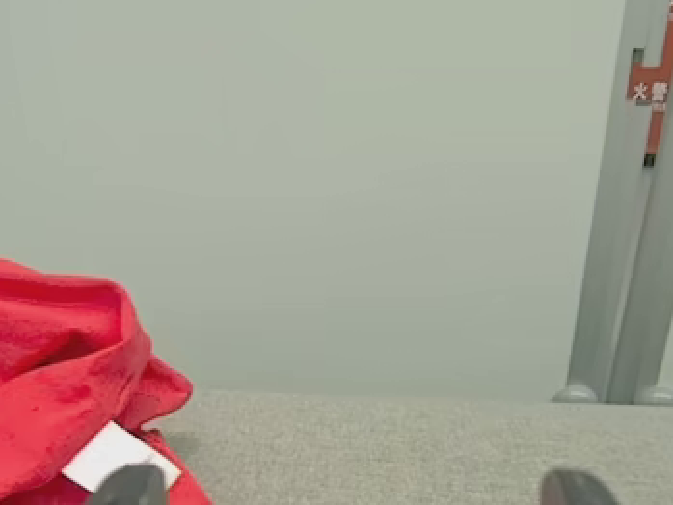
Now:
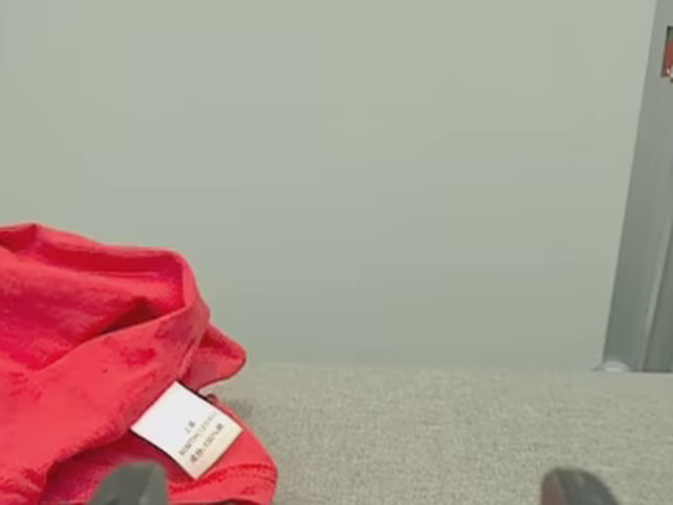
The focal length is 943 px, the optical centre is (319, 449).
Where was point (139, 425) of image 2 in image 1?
[70, 467]
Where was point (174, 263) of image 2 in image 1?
[113, 293]
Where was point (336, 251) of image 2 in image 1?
[296, 270]
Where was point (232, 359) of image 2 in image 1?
[177, 392]
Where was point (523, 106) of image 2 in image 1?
[487, 126]
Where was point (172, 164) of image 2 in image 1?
[128, 180]
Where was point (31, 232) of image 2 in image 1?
out of view
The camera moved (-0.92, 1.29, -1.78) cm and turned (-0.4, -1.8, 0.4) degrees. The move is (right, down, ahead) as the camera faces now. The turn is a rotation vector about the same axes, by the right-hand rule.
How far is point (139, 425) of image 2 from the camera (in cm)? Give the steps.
In image 1: (70, 467)
Lens distortion: small
With the camera's turn undone = (70, 467) rotated by (0.4, 1.8, -0.4) degrees = (102, 462)
Parallax in x = 102 - 139 = -37 px
Pixels from centre = 102 - 319 = -217 px
Depth = (focal length * move right - pixels from centre * move ahead) / parallax = (943 * (-0.92) - (-217) * (-1.78)) / (-37) = (-867.56 - 386.26) / (-37) = -1253.82 / (-37) = 33.9 cm
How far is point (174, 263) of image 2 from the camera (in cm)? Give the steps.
In image 1: (113, 293)
Lens distortion: small
With the camera's turn undone = (113, 293) rotated by (0.4, 1.8, -0.4) degrees = (143, 289)
Parallax in x = 143 - 174 = -31 px
Pixels from centre = 143 - 319 = -176 px
Depth = (focal length * move right - pixels from centre * move ahead) / parallax = (943 * (-0.92) - (-176) * (-1.78)) / (-31) = (-867.56 - 313.28) / (-31) = -1180.84 / (-31) = 38.1 cm
